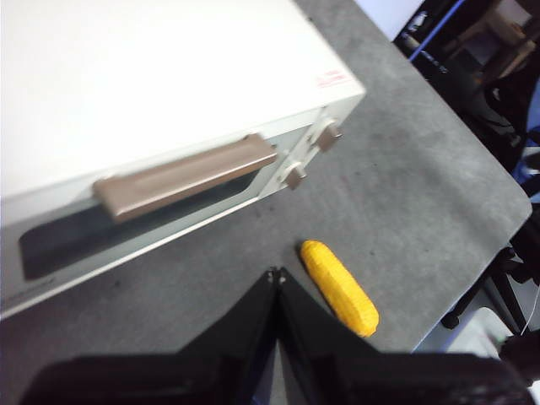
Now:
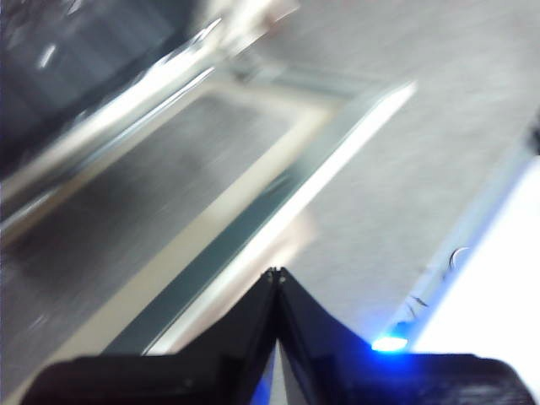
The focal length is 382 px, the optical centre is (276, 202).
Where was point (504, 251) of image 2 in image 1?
hidden
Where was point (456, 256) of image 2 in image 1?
hidden
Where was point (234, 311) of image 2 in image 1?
on the gripper
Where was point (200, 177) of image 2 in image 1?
[240, 261]
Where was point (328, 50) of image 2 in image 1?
[338, 198]
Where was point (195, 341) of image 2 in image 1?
on the gripper
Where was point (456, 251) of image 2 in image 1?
hidden
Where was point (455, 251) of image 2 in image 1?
hidden
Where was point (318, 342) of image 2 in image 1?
on the gripper
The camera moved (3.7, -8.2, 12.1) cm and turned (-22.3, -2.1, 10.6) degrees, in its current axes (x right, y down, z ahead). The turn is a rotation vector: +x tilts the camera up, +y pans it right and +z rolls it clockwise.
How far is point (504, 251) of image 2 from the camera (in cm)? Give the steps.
In image 1: hidden, so can't triangulate
Estimated depth ≈ 41.8 cm
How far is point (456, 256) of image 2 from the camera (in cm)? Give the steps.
In image 1: hidden, so can't triangulate
Estimated depth ≈ 39.9 cm
